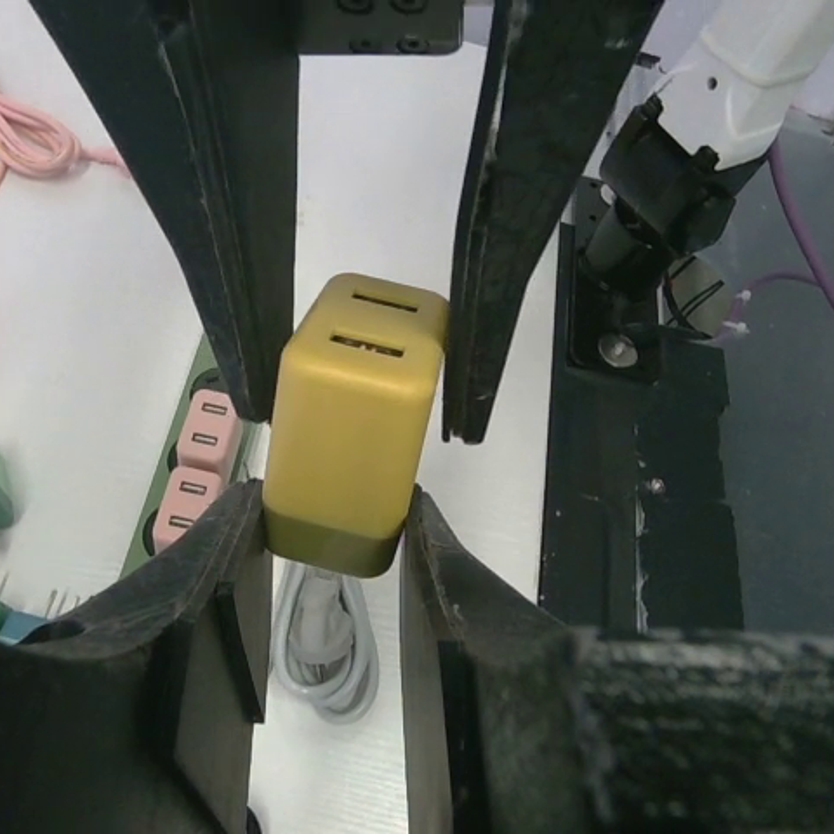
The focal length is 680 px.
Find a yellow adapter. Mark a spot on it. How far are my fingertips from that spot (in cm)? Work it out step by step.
Where the fingertips would meet: pixel (339, 497), depth ≈ 15.0 cm
Yellow adapter: pixel (362, 357), depth ≈ 11.1 cm
Ahead = object depth - fingertip depth = 11.1 - 15.0 = -3.9 cm
Right of the fingertips ≈ 0.5 cm
Down from the fingertips ≈ -2.7 cm
Total distance = sqrt(ahead^2 + right^2 + down^2) = sqrt((-3.9)^2 + 0.5^2 + (-2.7)^2) = 4.8 cm
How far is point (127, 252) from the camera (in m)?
0.481
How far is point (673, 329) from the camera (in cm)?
52.3
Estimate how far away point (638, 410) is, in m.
0.486
